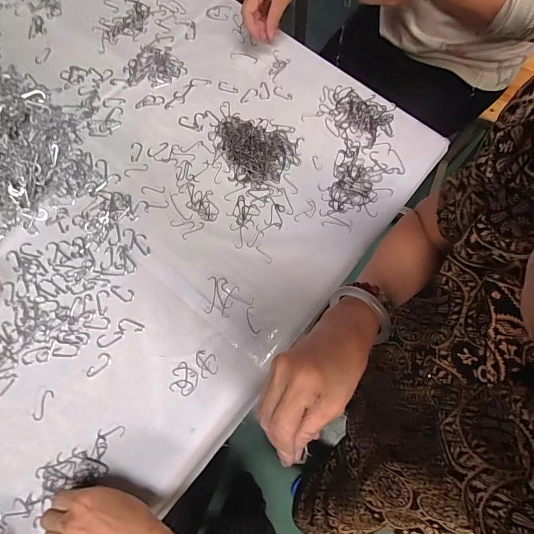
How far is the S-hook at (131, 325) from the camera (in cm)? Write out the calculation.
Edges: (118, 321), (144, 330)
Actual size ≈ 3.7 cm
Size in pixels = √((144 - 118)² + (330 - 321)²) = 28 px
Focal length ≈ 350 px
Depth = focal length × actual size / size in pixels = 350 × 3.7 / 28 = 46.2 cm
